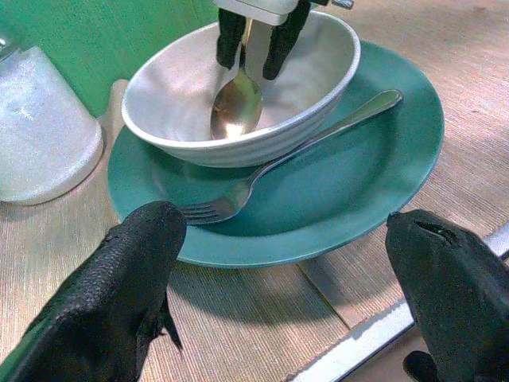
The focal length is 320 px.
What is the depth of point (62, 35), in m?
0.29
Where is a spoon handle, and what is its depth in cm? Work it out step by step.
Location: (387, 99)
Opposite edges: (253, 172), (399, 92)
Apparent size = √((399 - 253)² + (172 - 92)²) = 166 px
Actual size ≈ 10.9 cm
Distance from the camera = focal length · actual size / apparent size = 320 · 10.9 / 166 = 21.0 cm
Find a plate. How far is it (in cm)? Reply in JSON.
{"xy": [336, 191], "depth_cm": 18.9}
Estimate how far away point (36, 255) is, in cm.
22.6
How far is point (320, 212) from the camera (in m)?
0.18
